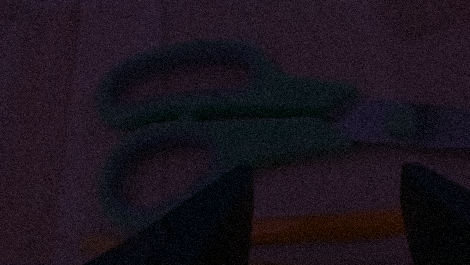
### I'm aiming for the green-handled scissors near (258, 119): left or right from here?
left

